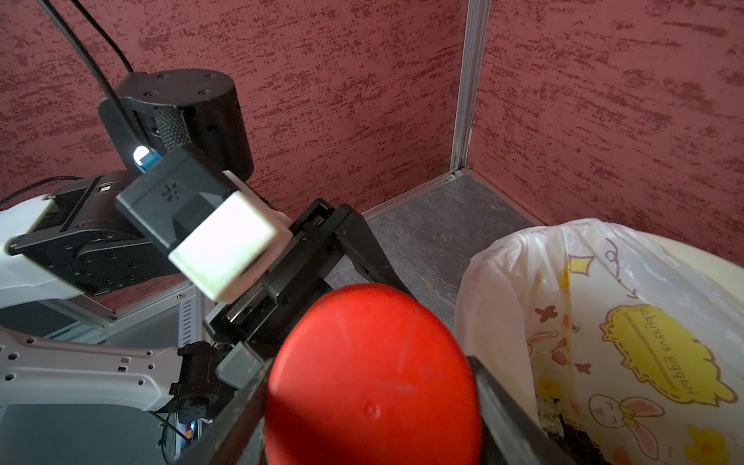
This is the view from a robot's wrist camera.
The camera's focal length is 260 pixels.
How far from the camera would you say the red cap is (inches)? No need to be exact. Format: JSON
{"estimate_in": 3}

